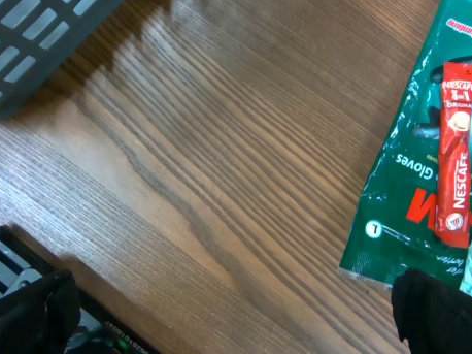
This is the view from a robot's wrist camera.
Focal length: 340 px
Q: Based on the wrist camera image, which vertical direction must the end effector shift to point directly at the red coffee stick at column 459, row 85? Reply in plain English.

Seen from the hand camera, aiming at the red coffee stick calls for a shift up.

lateral delta fingertips to the red coffee stick
Report lengths in centimetres. Reply in plain English.

The side offset from the fingertips to the red coffee stick works out to 18.5cm to the right.

I need the approach-axis distance from the fingertips to the red coffee stick. Report lengths in centimetres. Reply in plain English.

The forward distance from the fingertips along the tool axis to the red coffee stick is 21.4cm.

